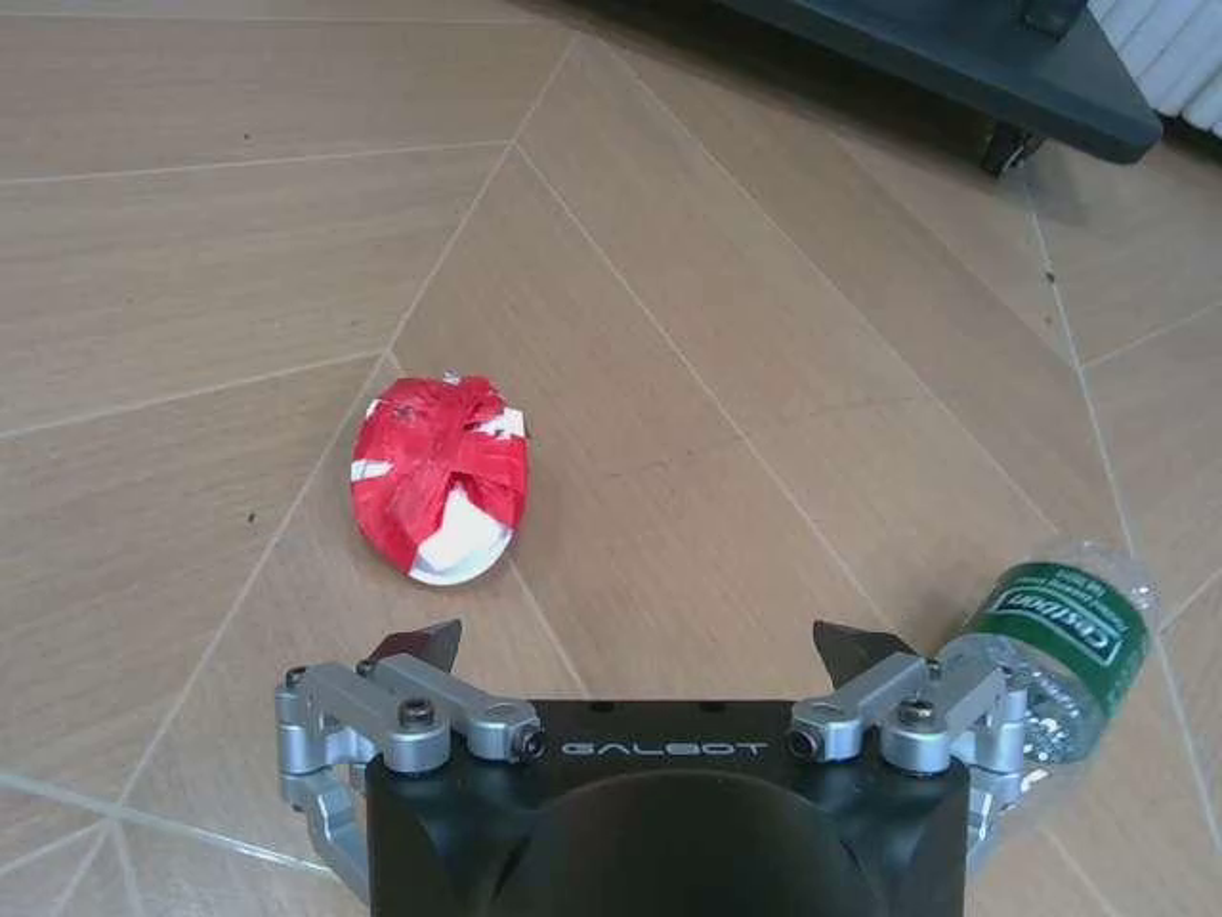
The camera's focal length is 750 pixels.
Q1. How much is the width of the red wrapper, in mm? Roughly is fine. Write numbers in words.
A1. Sixty-three millimetres

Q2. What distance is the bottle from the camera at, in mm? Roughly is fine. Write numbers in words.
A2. Two hundred seventy-nine millimetres

